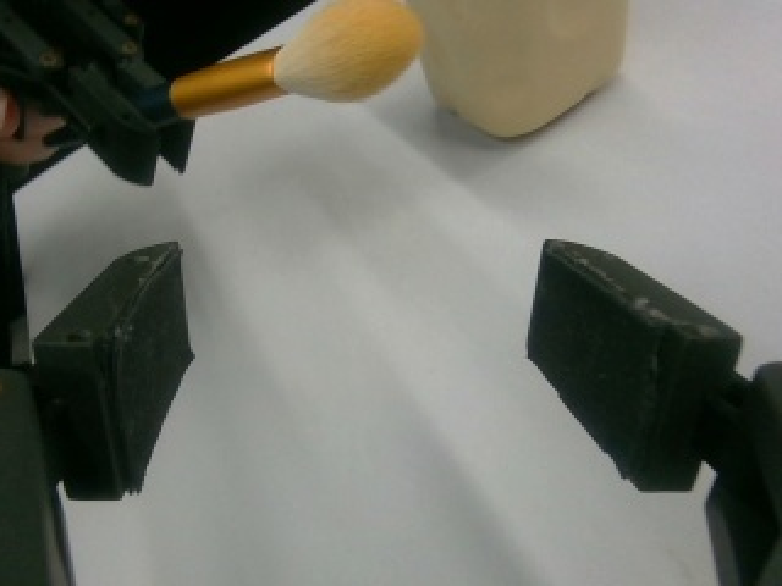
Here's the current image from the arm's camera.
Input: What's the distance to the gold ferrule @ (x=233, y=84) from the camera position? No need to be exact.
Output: Looks like 15 cm.
